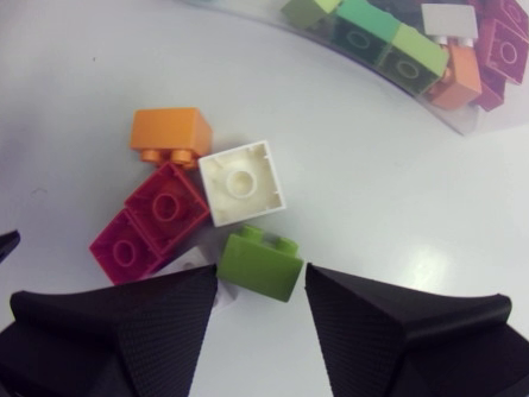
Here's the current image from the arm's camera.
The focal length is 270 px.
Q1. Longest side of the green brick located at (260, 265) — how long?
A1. 3.5 cm

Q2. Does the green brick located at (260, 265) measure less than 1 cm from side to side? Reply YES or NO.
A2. NO

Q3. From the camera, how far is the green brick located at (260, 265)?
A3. 12.0 cm

